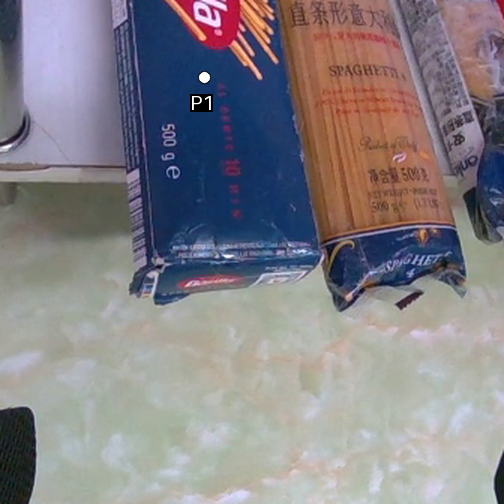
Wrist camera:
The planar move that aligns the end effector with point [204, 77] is 25 millimeters left and 14 millimeters up.
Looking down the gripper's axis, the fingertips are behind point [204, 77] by 172 millimeters.
